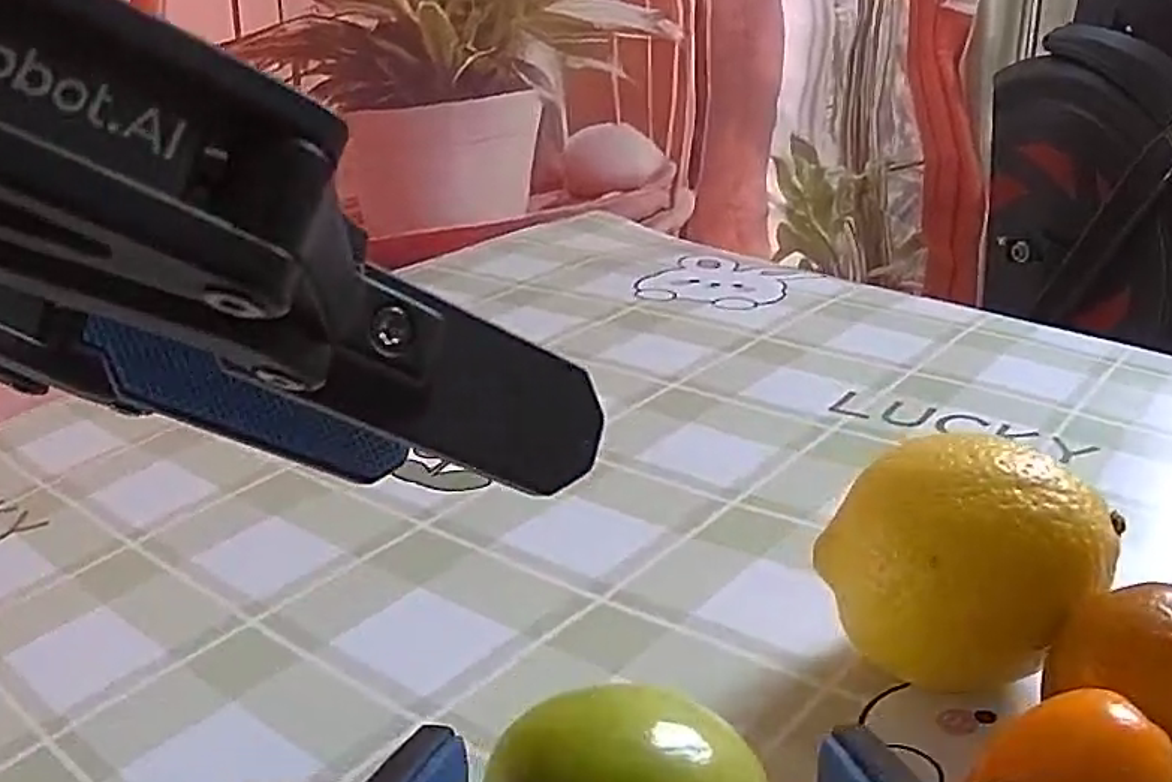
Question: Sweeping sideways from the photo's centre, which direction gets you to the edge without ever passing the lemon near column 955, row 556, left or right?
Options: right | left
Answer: left

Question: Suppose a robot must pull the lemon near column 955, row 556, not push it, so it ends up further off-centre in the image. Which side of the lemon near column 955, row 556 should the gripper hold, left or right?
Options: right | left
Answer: right

